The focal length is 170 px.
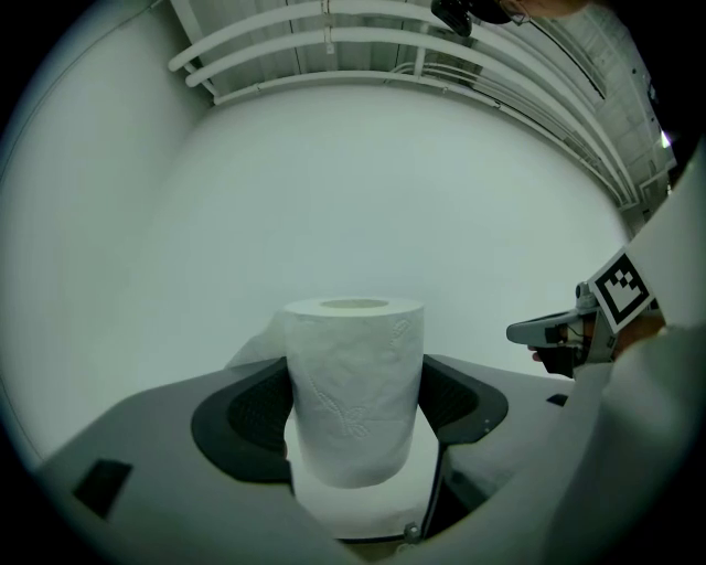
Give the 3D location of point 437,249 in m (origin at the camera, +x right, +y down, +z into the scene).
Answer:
(0.256, -0.097, 0.483)

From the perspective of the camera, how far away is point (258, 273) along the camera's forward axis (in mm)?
452

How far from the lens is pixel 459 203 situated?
0.514m

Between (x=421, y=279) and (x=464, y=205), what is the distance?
0.345m

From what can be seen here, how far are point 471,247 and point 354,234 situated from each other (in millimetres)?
393

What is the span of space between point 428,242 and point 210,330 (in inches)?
29.09

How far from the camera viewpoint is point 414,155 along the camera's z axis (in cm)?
54.7

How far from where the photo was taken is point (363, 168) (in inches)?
20.89

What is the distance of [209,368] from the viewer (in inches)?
15.41

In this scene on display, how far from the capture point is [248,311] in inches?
16.97

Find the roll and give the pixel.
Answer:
(355, 386)

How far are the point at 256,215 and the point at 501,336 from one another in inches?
36.08

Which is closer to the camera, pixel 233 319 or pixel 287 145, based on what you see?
pixel 233 319

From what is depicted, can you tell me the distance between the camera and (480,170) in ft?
1.804

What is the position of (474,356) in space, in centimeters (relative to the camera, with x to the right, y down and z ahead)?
(37.5, 23.8, 42.8)

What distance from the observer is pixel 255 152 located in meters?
0.543

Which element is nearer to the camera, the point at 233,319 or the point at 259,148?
the point at 233,319
